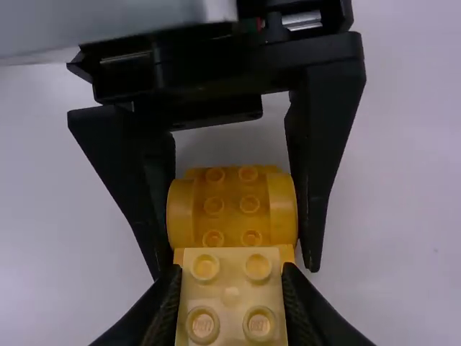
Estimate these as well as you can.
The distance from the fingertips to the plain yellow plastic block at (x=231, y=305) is 8 mm.
